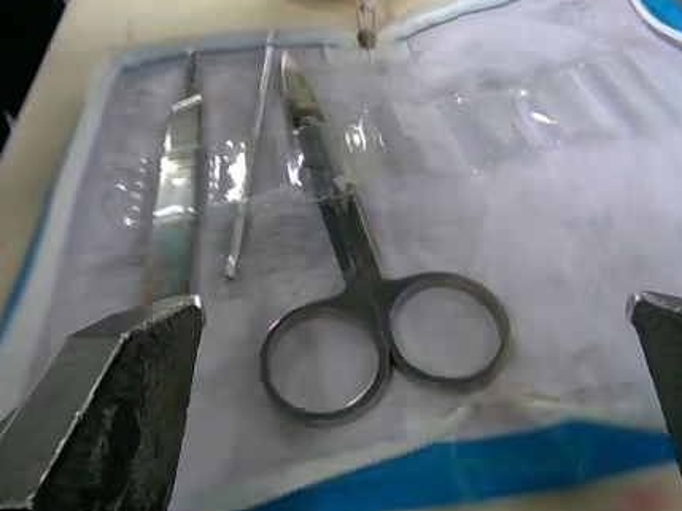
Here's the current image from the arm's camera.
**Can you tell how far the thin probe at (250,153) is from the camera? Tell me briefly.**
15.7 centimeters or so.

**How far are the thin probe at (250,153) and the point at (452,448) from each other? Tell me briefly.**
Just about 9.1 centimeters.

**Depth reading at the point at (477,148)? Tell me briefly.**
About 14.3 centimeters.

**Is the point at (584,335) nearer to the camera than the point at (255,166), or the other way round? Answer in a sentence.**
The nearer one is the point at (584,335).

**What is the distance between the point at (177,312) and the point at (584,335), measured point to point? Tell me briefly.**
6.5 centimeters or so.

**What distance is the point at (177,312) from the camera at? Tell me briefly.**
Estimated at 8.9 centimeters.

